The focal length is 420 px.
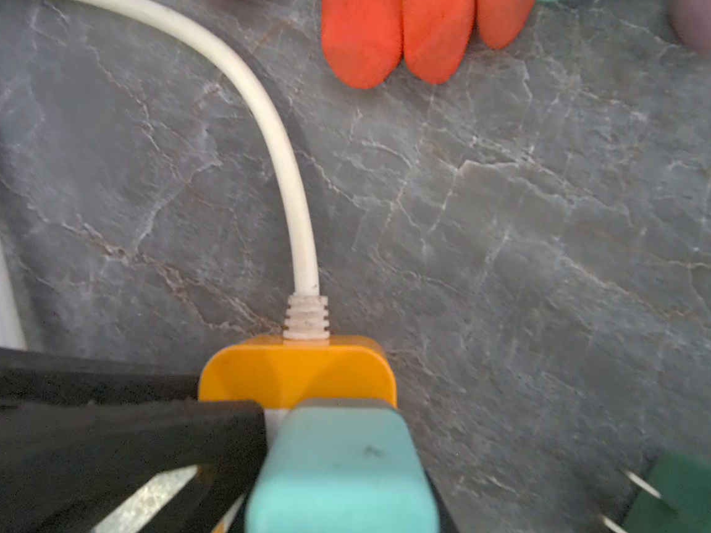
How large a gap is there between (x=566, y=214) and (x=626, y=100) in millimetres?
41

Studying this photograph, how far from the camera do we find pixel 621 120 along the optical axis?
0.140 meters

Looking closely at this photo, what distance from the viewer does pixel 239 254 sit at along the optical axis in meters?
0.136

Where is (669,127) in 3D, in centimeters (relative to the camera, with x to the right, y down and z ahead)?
(10.2, -4.3, 14.0)

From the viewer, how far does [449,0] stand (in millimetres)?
126

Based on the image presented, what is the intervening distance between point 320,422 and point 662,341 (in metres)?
0.115

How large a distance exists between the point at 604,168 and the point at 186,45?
14.6 cm

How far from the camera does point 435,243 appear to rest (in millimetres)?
136

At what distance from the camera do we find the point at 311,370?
0.332 ft

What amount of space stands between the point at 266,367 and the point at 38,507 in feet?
0.162

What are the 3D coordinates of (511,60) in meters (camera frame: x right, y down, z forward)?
(0.052, -0.065, 0.142)

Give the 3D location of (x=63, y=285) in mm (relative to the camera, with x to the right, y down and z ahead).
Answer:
(-97, 6, 135)

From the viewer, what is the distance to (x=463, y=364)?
0.133 meters

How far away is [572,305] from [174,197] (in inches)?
5.24

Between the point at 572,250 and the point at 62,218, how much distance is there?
0.554 ft

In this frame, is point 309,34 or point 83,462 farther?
point 309,34

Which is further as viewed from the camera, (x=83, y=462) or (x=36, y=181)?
(x=36, y=181)

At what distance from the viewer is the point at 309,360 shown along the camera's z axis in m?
0.101

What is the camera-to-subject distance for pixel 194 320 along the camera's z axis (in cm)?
13.4

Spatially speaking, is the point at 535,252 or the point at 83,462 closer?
the point at 83,462

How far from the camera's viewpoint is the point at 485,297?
0.441ft
